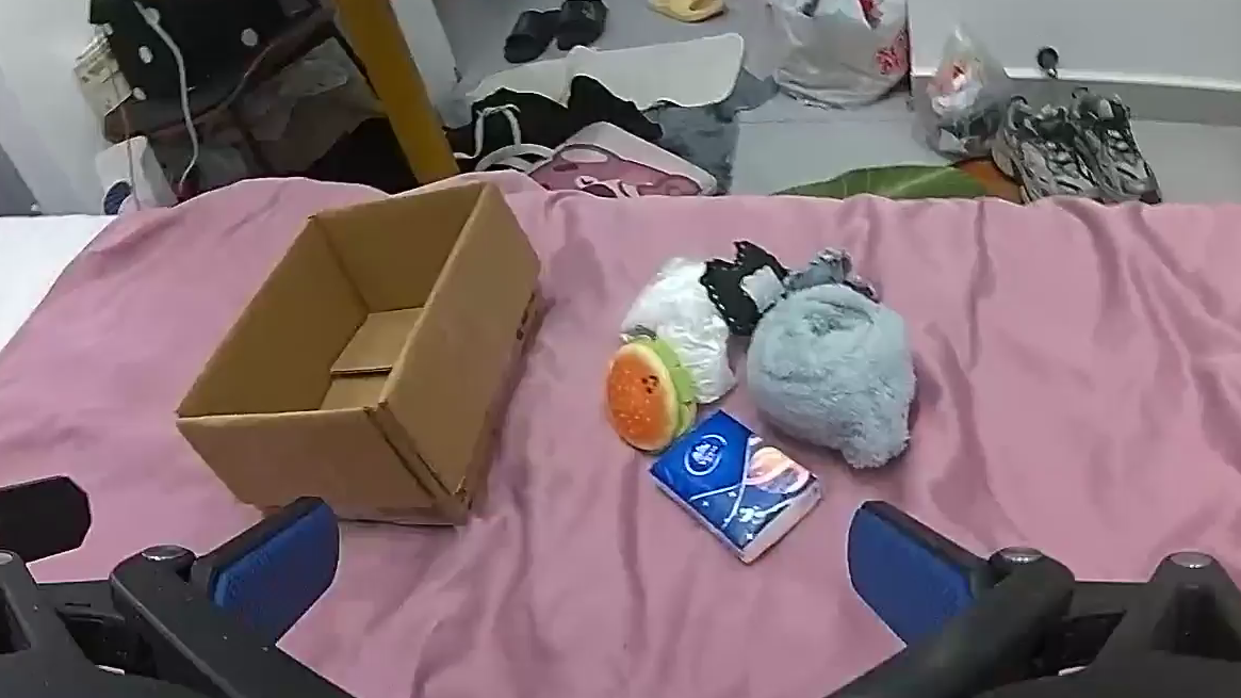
Q1. What's the actual width across the blue tissue packet at (741, 487)?
A1. 5.0 cm

Q2. What is the true 3D distance from the cardboard box at (387, 319) to the white plastic bag at (848, 35)?
A2. 105.9 cm

Q3. what is distance of the pink bedsheet at (1139, 382) to the camera
A3. 34.2 cm

Q4. Quick one: the white plastic bag at (848, 35) or the blue tissue packet at (741, 487), which is farther out from the camera?
A4. the white plastic bag

